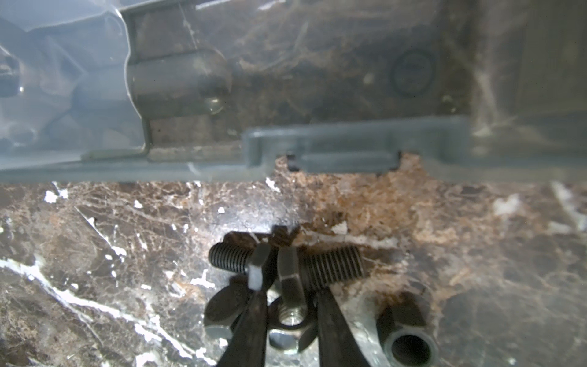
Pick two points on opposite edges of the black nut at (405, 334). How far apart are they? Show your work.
Physical size ~ 1.9 cm
Edges: (381, 346), (425, 325)
Size in pixels = sqrt((425 - 381)**2 + (346 - 325)**2) = 49 px
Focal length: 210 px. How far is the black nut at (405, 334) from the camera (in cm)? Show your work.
Depth = focal length * physical size / size in pixels = 210 * 1.9 / 49 = 8.1 cm
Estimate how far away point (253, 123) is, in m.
0.092
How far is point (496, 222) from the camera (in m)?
0.079
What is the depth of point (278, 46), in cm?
8.4
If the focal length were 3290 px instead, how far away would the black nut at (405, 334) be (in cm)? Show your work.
Depth = focal length * physical size / size in pixels = 3290 * 1.9 / 49 = 127.6 cm
